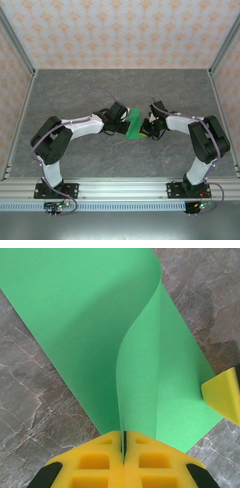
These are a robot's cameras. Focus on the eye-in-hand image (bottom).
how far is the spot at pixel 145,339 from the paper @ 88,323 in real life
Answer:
4.0 cm
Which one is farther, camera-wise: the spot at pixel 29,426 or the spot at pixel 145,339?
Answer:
the spot at pixel 145,339
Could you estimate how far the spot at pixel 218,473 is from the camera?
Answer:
14.6 cm
